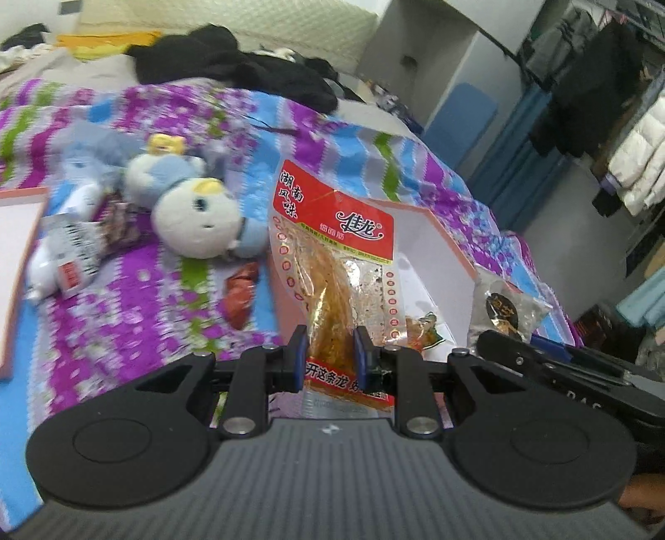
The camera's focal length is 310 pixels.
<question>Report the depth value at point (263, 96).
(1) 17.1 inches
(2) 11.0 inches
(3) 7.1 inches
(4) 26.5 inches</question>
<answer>4</answer>
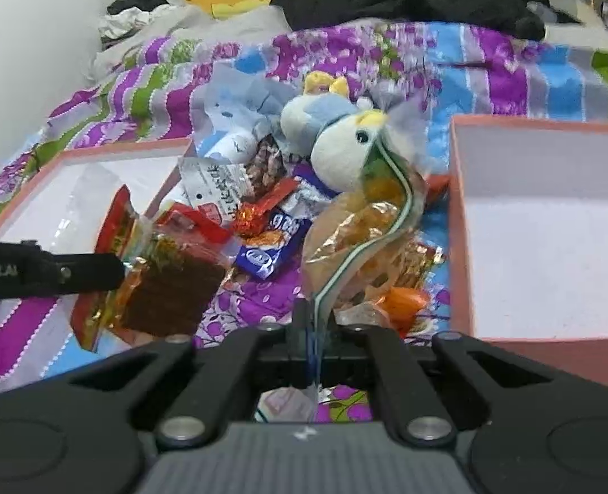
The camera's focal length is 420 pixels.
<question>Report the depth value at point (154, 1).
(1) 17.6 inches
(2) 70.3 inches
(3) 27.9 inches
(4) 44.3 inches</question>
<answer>2</answer>
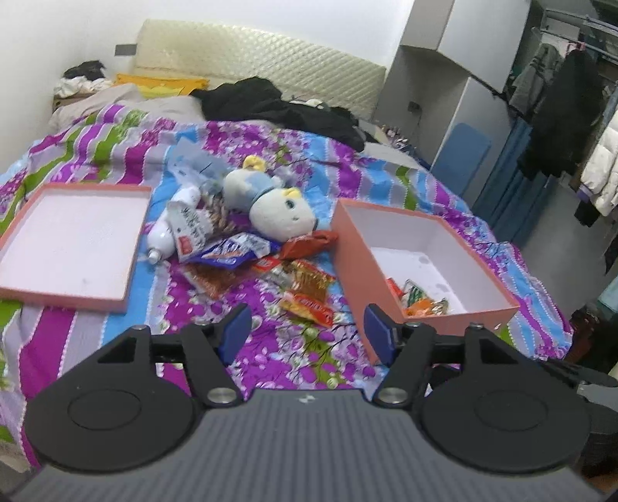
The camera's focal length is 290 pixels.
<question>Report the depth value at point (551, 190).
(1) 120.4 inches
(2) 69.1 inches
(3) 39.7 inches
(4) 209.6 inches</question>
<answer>2</answer>
